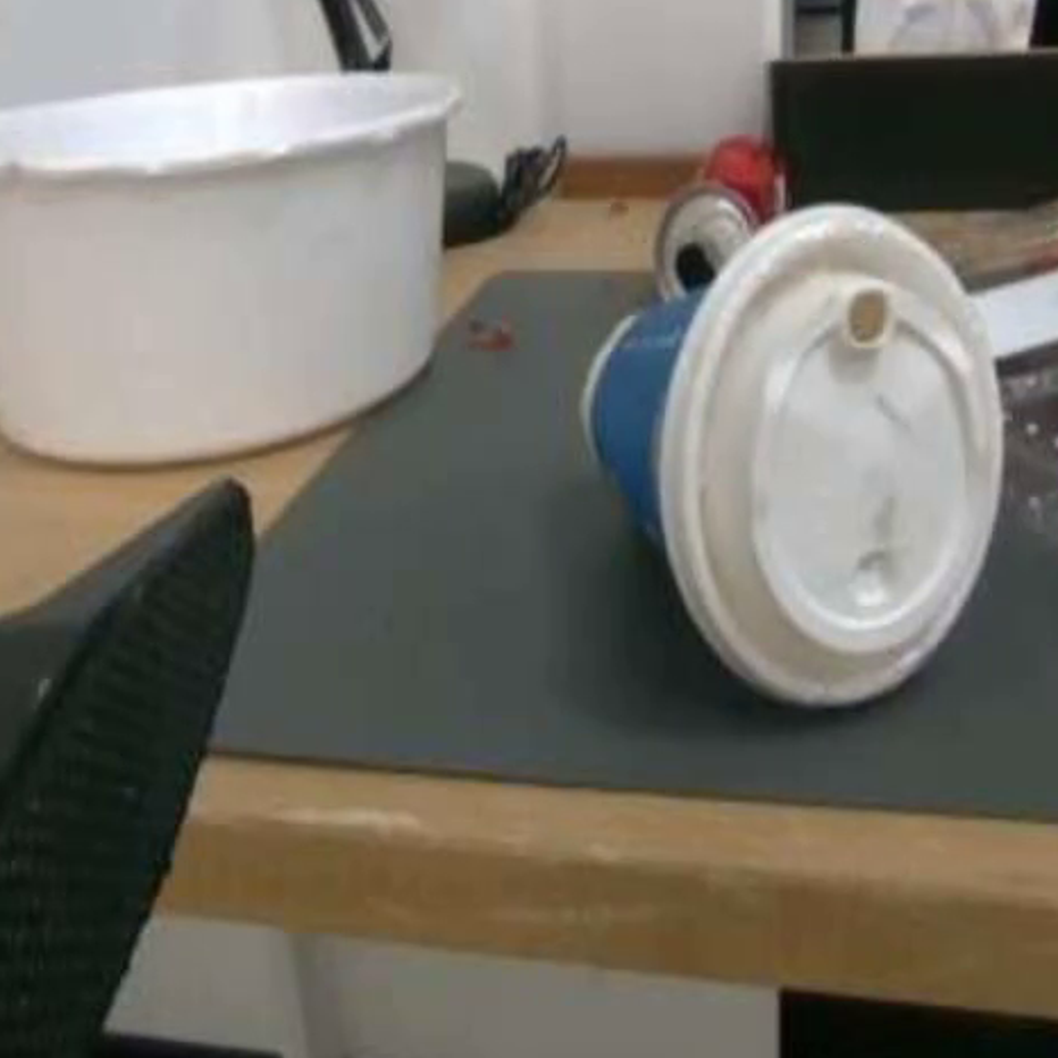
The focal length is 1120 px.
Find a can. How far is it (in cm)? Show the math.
Pixel: (795, 418)
Opposite edges: (665, 556), (990, 360)
Size in the image = sqrt((990 - 665)^2 + (556 - 360)^2) = 380 px
Real size ≈ 8.6 cm
Distance from the camera = focal length * real size / size in the image = 1120 * 8.6 / 380 = 25.3 cm
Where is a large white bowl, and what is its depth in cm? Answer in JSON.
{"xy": [191, 271], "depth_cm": 38.8}
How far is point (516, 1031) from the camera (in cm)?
112.3
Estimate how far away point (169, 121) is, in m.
0.560
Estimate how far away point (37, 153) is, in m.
0.512
